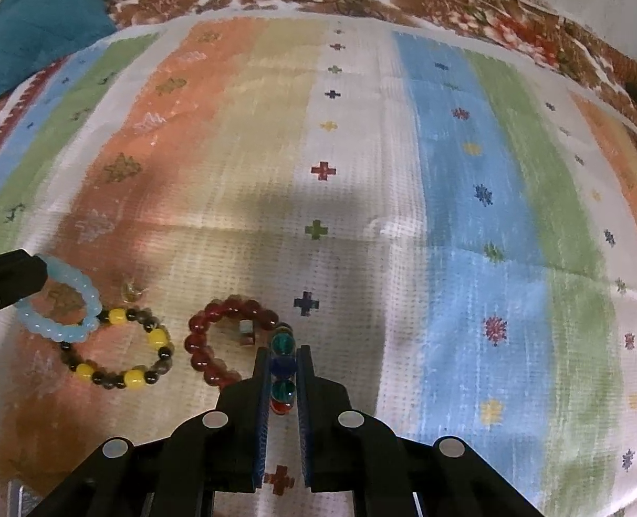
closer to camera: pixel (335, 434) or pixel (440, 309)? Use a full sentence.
From the camera's viewpoint, the closer of pixel (335, 434) and pixel (440, 309) is pixel (335, 434).
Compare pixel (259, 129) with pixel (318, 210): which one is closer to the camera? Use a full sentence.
In the comparison between pixel (259, 129) and pixel (318, 210), the closer to the camera is pixel (318, 210).
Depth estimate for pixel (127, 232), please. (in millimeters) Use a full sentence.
The distance from the camera to pixel (127, 232) comes out to 228 mm.
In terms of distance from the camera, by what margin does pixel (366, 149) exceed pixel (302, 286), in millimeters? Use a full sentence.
The depth gap between pixel (302, 286) and the farther pixel (366, 149) is 59 mm.
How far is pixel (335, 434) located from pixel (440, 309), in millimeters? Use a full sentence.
The 3D distance between pixel (335, 434) and pixel (440, 309) comes to 154 mm.
